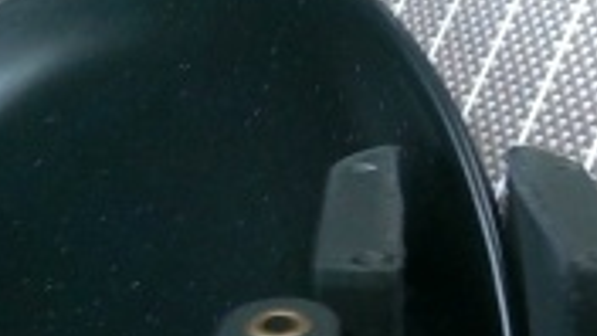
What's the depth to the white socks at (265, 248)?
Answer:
I can't see the white socks here.
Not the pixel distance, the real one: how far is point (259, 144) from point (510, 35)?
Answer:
About 5.5 centimeters apart.
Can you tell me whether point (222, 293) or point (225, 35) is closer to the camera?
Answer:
Going with point (222, 293).
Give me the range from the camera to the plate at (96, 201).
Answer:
It's about 18.1 centimeters away.
